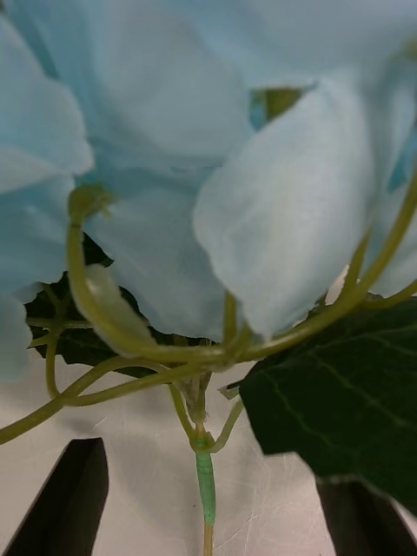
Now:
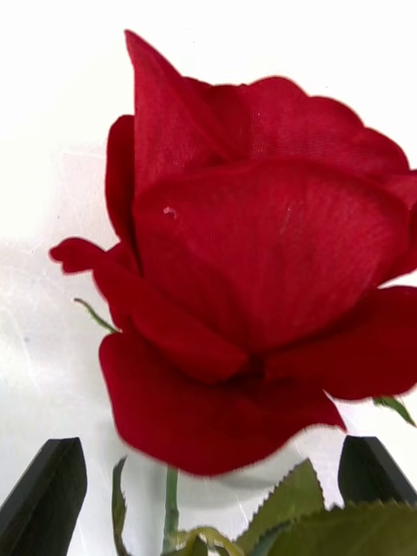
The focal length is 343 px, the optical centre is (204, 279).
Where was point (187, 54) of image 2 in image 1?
out of view
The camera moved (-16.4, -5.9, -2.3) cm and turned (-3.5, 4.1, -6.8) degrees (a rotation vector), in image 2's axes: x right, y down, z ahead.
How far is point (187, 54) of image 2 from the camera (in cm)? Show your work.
In image 1: out of view, so can't triangulate
Depth ~ 10.1 cm
